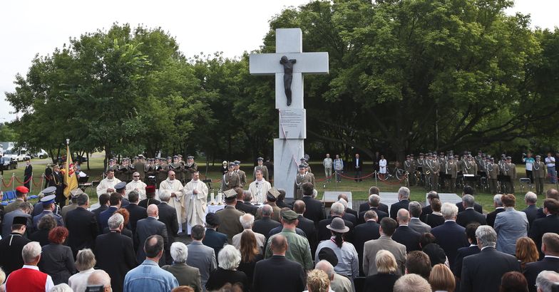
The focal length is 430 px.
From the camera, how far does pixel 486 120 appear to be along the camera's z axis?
36.6m

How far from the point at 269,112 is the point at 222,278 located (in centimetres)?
2585

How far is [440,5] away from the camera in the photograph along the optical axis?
78.8 ft

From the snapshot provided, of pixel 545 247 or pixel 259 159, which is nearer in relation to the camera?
pixel 545 247

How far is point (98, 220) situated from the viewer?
7.18m

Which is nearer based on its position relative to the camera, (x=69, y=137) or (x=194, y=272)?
(x=194, y=272)

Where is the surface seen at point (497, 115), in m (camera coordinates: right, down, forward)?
(16.40, -2.28, 32.53)

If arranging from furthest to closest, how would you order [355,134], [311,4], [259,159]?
1. [355,134]
2. [311,4]
3. [259,159]

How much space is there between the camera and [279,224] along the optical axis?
21.5 feet

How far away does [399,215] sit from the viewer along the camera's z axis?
19.2 ft

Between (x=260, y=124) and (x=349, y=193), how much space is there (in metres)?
16.9

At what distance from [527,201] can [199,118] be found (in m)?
31.9

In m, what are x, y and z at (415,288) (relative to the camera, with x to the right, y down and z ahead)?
(1.01, 1.06, 3.20)

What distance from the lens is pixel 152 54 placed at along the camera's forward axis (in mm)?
31781

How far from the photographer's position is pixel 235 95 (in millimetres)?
38531

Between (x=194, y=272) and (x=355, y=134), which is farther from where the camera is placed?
(x=355, y=134)

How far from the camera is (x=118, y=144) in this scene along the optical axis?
2545cm

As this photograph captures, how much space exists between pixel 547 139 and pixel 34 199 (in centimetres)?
3333

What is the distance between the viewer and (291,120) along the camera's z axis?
50.7 ft

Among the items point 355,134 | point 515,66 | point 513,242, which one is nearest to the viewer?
point 513,242

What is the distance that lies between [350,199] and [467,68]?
1561cm

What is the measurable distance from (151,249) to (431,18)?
76.0ft

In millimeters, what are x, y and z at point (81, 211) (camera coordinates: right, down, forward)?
(-3104, 1035, 6777)
